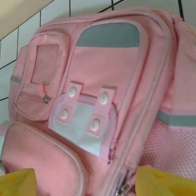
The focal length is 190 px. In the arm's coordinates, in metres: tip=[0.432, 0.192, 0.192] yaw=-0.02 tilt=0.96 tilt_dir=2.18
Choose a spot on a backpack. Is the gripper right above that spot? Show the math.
Backpack: pixel (119, 77)
Spot straight below the gripper: (164, 166)
Offset right in the image ≈ -0.036 m
Offset up in the image ≈ 0.099 m
Image right, in the arm's axes = (cos(yaw), sin(yaw)) = (cos(-0.02), sin(-0.02)) = (1.000, -0.020)
Image up, in the arm's axes = (-sin(yaw), cos(yaw)) = (0.020, 1.000)
Move = offset right × image right + offset up × image up = -0.036 × (1.000, -0.020) + 0.099 × (0.020, 1.000) = (-0.034, 0.100) m
Target = tip + move = (0.432, 0.192) + (-0.034, 0.100) = (0.398, 0.292) m
Length of the move = √((-0.034)² + 0.100²) = 0.106 m
Lined up (within 0.02 m)? 0.106 ≥ 0.02, so no
